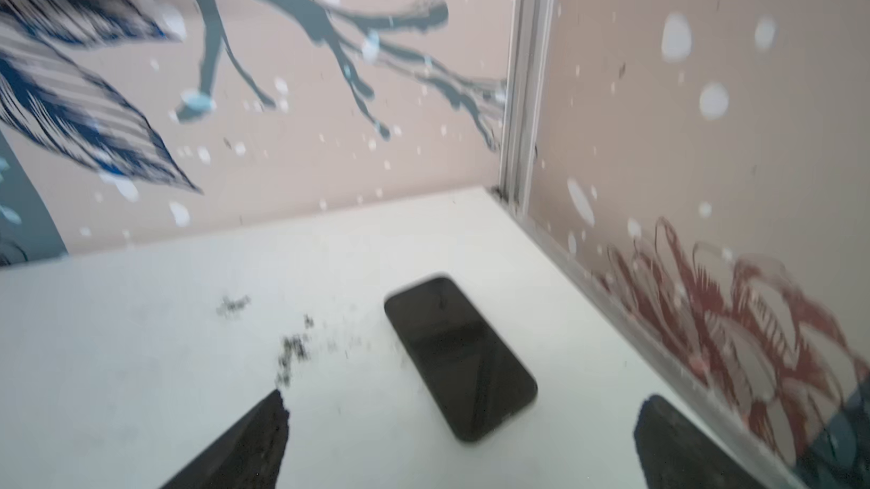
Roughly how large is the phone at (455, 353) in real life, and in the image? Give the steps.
True size ≈ 14.2 cm
Endpoints: (409, 288), (503, 420)
Size in pixels = √((503 − 409)² + (420 − 288)²) = 162 px
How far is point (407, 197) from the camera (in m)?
0.550
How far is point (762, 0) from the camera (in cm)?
24.0
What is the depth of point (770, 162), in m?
0.254
